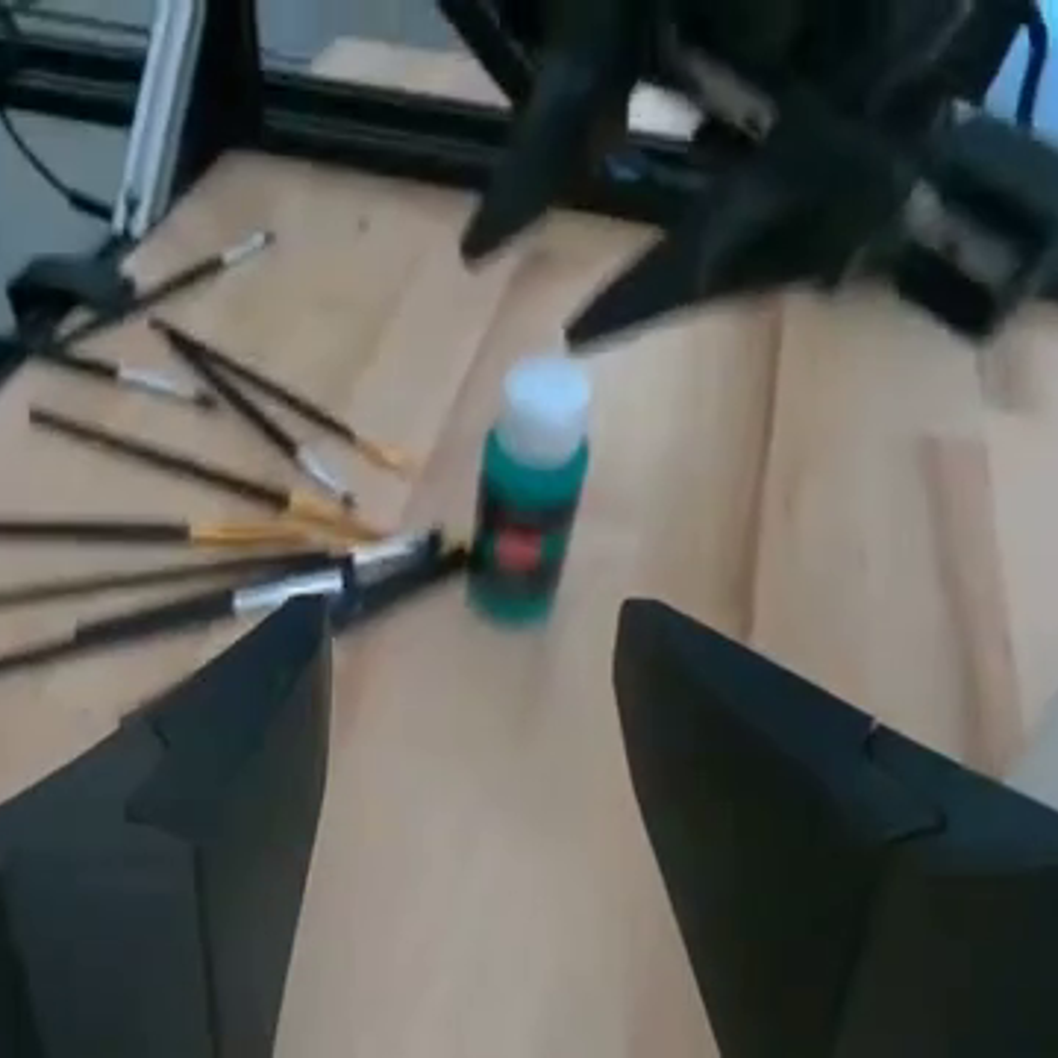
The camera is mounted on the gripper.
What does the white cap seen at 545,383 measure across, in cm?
2.4cm

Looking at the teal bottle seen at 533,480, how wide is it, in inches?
1.2in

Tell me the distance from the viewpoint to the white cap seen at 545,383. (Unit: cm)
28.7cm

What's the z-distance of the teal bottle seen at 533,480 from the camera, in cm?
29.8cm

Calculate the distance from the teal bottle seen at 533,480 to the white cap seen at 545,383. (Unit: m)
0.031m

